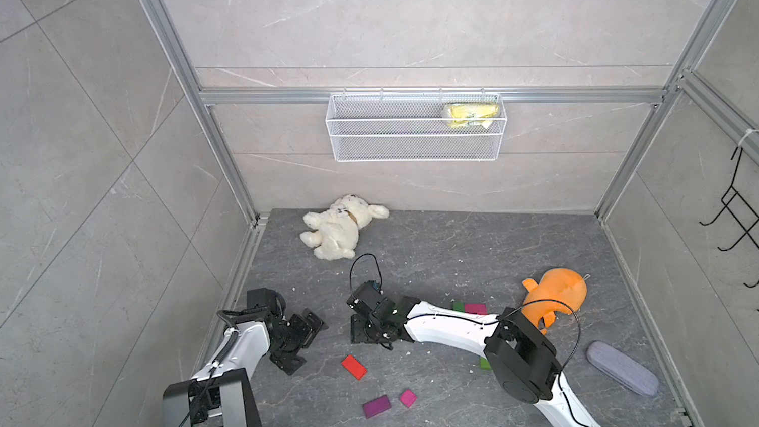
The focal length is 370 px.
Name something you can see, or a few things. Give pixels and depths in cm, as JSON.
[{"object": "purple rectangular block", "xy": [376, 406], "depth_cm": 84.3}, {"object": "red rectangular block", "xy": [358, 370], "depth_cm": 89.6}, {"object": "pink cube block", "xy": [408, 398], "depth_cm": 85.1}, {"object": "white wire mesh basket", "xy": [398, 121], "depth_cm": 87.7}, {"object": "purple glasses case", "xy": [612, 361], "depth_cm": 87.6}, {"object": "white plush dog", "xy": [333, 233], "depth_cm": 104.6}]
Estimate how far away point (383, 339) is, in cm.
72.0
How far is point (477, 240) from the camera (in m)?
1.168
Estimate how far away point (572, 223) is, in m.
1.215
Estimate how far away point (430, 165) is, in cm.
112.7
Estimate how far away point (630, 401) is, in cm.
85.0
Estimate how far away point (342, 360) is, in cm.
90.6
